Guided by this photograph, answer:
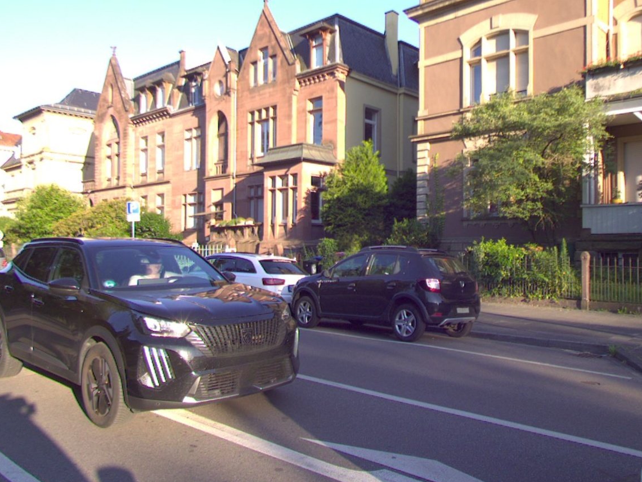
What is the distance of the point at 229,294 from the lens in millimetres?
5004

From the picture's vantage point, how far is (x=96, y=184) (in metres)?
44.9

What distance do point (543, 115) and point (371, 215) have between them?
10.7 m

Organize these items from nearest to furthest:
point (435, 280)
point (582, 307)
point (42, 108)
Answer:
point (435, 280)
point (582, 307)
point (42, 108)

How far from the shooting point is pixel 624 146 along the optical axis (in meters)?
17.8

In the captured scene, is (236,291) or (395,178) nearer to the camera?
(236,291)

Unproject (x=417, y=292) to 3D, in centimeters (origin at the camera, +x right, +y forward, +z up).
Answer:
(161, 923, -83)

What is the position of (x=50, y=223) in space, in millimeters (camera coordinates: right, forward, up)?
(-17847, 38938, 1166)

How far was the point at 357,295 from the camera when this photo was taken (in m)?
10.3

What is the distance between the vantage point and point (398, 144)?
101 feet

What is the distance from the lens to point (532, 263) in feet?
49.5

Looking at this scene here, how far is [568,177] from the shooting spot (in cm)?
1669

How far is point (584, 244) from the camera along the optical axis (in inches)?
652

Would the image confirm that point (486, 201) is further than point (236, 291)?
Yes

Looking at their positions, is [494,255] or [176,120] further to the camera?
[176,120]

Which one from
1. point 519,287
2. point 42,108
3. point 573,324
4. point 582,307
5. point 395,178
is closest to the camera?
point 573,324

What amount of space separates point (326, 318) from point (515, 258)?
611 centimetres

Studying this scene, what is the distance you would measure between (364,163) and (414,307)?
15.3 metres

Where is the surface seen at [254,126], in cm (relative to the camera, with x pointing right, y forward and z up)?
(-360, 3146, 615)

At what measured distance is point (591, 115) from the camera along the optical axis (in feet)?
44.5

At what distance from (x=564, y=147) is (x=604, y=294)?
5.05 metres

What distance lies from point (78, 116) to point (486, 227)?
45.9m

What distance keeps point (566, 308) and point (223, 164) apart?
24231mm
